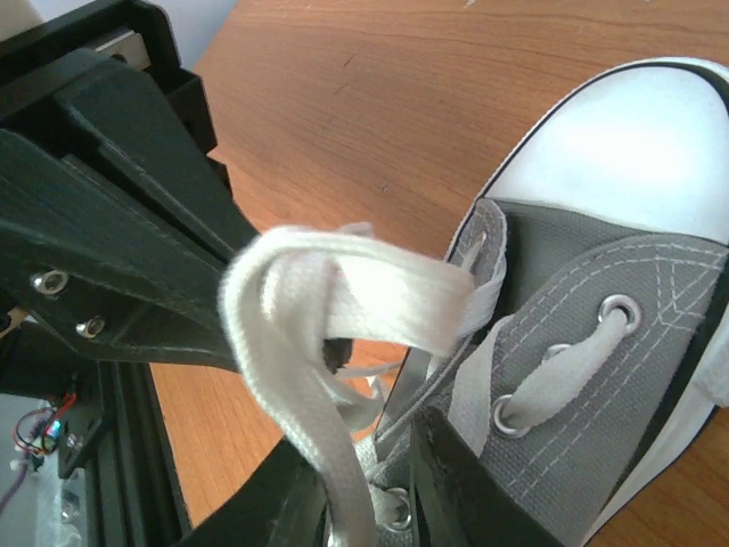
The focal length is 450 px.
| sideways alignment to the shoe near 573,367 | 43 millimeters to the right. |
